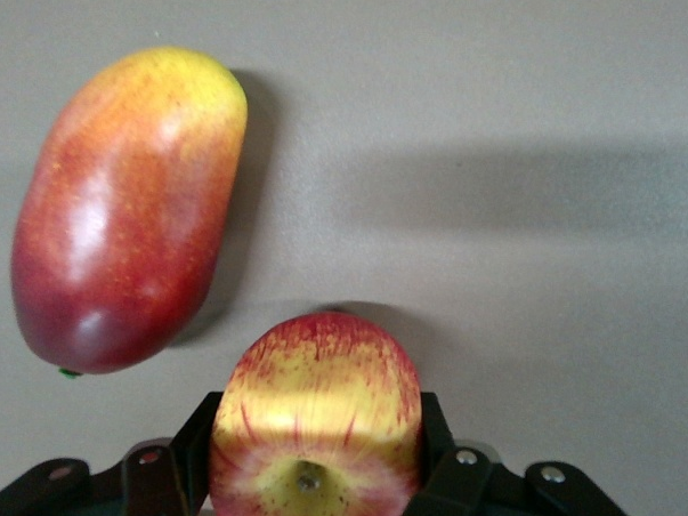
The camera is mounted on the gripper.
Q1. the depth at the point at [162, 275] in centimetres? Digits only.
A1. 13.9

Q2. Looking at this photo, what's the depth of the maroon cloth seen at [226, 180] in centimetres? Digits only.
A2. Not in this picture.

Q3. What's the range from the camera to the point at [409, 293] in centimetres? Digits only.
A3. 17.0

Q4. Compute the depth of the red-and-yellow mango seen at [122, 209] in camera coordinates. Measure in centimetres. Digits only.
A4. 12.9

